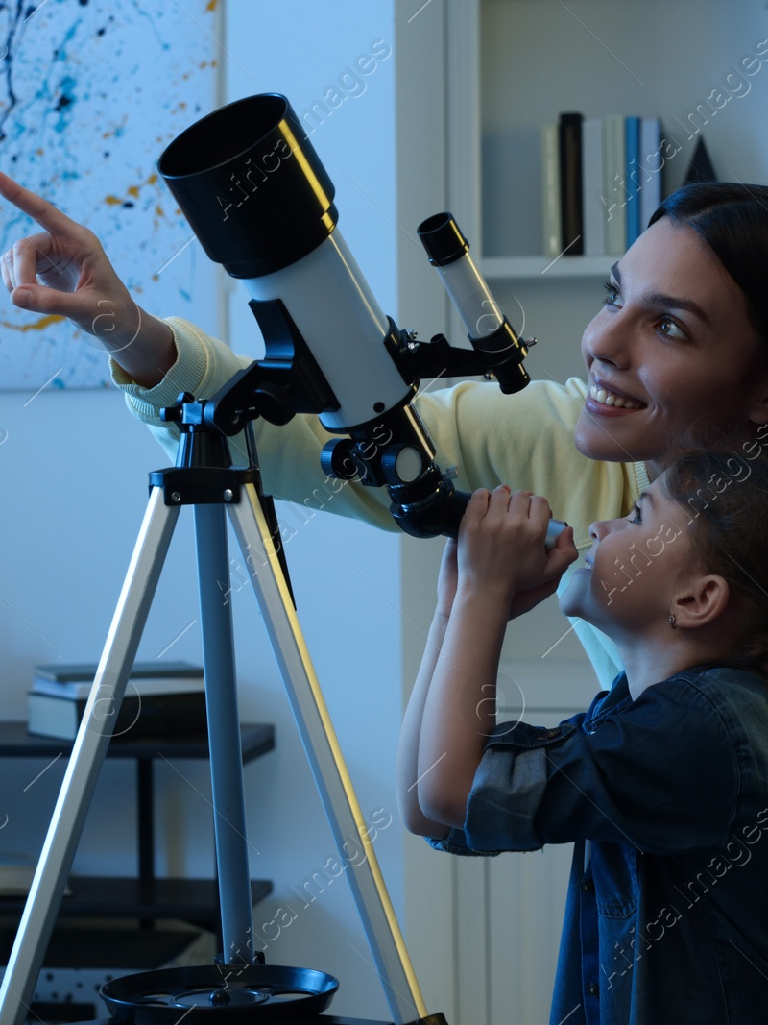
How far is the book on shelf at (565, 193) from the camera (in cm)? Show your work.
Edges: (561, 113), (563, 254)
True size ~ 27.3 cm
Size in pixels = sqrt((563 - 561)**2 + (254 - 113)**2) = 141 px
Focal length ~ 1380 px
Distance from the camera = focal length * true size / size in pixels = 1380 * 27.3 / 141 = 267.2 cm
